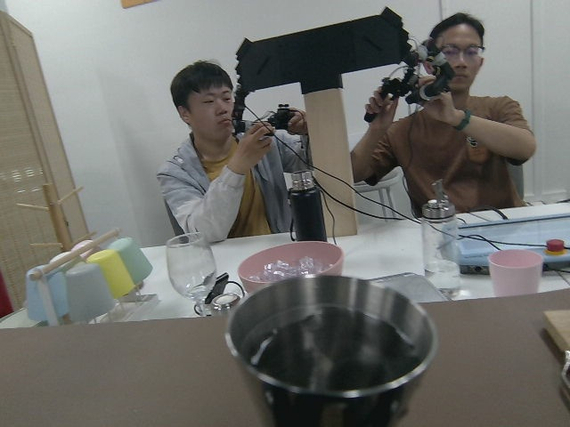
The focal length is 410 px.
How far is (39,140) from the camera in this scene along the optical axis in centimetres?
174.9

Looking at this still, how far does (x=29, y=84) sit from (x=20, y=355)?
1.604 meters

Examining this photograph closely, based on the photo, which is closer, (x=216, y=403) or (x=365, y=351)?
(x=365, y=351)

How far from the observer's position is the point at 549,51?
205.3cm

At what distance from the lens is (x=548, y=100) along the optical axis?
2118 millimetres

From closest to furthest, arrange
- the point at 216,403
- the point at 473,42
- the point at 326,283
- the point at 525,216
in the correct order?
the point at 326,283 → the point at 216,403 → the point at 525,216 → the point at 473,42

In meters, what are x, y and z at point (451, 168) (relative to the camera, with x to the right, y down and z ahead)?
(0.548, -0.157, 1.373)

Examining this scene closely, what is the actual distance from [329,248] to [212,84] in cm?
71.6

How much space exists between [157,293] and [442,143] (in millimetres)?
1000

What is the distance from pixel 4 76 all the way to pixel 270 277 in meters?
1.545

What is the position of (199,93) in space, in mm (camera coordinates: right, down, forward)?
(-259, -369, 1250)

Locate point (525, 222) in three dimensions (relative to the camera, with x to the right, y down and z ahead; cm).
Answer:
(53.1, 1.6, 91.7)

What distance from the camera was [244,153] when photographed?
1174 mm

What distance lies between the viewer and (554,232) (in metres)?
0.836

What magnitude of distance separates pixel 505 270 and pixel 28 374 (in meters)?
0.668

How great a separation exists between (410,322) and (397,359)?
2.9 centimetres

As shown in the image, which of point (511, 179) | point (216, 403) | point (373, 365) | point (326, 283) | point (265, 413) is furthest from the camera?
point (511, 179)

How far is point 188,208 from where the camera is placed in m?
1.323

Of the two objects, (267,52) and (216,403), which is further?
(267,52)

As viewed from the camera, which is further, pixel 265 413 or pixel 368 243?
pixel 368 243

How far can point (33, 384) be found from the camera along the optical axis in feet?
1.609

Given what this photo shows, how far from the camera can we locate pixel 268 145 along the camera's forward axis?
117.7 centimetres

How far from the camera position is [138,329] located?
0.580 metres
